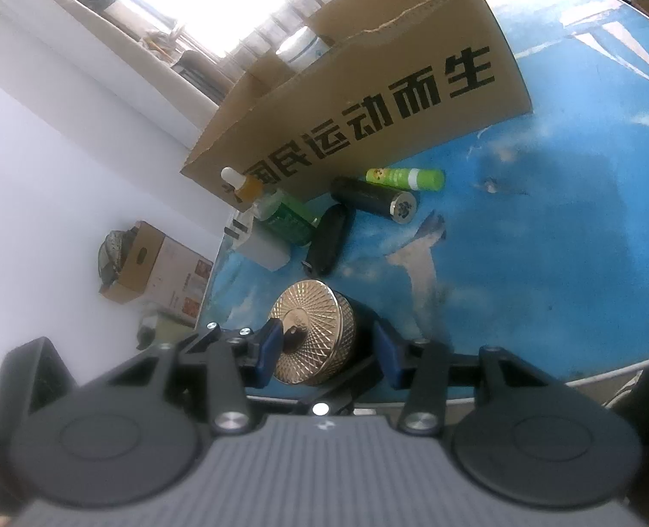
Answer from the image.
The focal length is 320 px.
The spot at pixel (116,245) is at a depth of 119.0 centimeters.
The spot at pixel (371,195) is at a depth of 22.9 centimeters.
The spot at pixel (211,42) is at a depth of 186.7 centimeters.
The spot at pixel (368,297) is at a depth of 21.7 centimeters.
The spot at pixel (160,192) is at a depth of 109.7 centimeters.
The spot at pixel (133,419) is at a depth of 5.1 centimeters.
